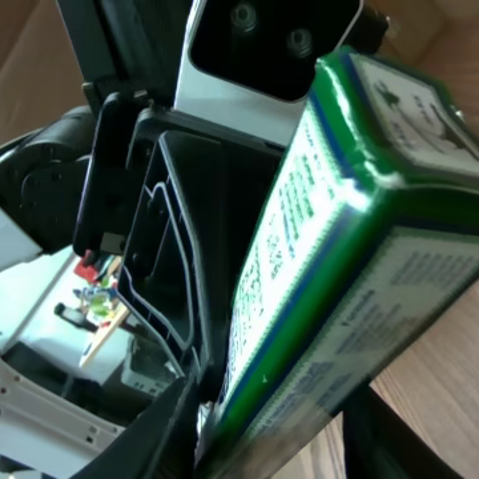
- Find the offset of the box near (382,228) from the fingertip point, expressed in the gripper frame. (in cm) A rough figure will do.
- right 1 cm, up 5 cm and back 3 cm
